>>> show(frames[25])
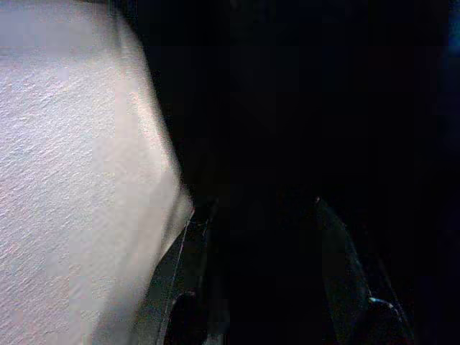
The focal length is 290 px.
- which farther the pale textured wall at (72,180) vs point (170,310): pale textured wall at (72,180)
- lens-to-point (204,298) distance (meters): 0.069
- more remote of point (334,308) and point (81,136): point (81,136)
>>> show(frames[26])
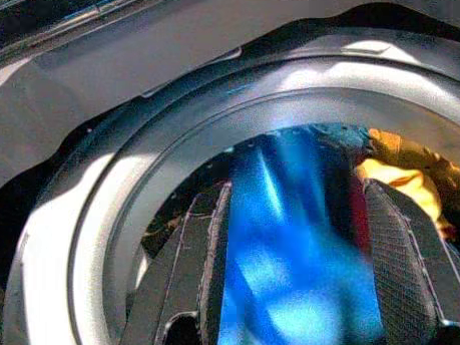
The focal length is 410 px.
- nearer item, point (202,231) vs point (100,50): point (202,231)
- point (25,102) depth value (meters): 0.295
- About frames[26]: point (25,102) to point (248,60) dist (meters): 0.213
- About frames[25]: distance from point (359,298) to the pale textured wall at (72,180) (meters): 0.394
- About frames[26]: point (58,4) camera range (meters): 0.299
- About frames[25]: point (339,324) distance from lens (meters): 0.075
